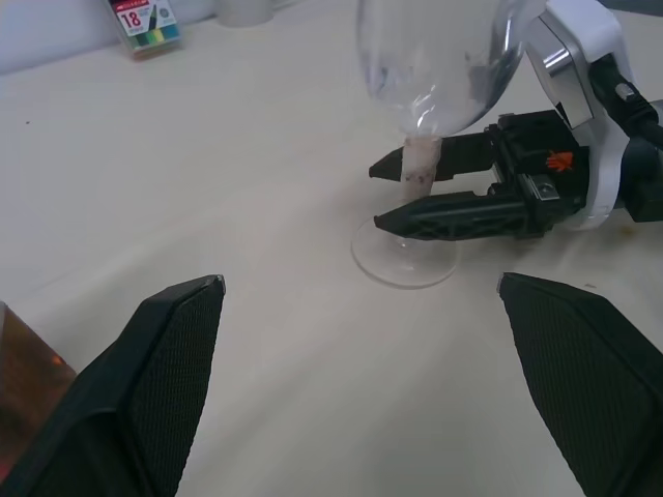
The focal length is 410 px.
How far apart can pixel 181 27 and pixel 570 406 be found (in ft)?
2.254

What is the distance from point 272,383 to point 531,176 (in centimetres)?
16.8

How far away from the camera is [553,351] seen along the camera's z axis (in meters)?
0.080

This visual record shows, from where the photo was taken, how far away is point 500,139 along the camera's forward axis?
0.232m

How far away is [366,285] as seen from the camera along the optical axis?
0.246 metres

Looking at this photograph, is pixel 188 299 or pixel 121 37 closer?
pixel 188 299

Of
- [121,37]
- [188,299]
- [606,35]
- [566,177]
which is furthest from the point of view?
[121,37]

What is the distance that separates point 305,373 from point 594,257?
7.54 inches

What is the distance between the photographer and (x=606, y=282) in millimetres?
238

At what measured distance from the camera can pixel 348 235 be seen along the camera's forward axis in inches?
10.85

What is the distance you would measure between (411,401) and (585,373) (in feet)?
0.443

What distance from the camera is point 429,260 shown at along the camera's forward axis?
0.257 m

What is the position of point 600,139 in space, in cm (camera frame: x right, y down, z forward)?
(12.2, -5.1, 18.4)

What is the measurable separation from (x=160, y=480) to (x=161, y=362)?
0.018 metres

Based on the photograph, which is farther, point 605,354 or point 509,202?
point 509,202

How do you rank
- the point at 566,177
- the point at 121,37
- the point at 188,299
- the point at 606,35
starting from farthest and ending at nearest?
the point at 121,37 > the point at 566,177 > the point at 606,35 > the point at 188,299

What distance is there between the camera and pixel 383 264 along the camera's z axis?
0.839ft

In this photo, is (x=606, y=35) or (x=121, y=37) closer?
(x=606, y=35)

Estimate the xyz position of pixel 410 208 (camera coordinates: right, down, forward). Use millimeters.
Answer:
(40, -22, 210)

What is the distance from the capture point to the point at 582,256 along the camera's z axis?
254 mm

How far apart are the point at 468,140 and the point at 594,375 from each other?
0.208 m

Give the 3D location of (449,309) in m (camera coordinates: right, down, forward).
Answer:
(0.066, 0.033, 0.231)

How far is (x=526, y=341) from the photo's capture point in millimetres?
91
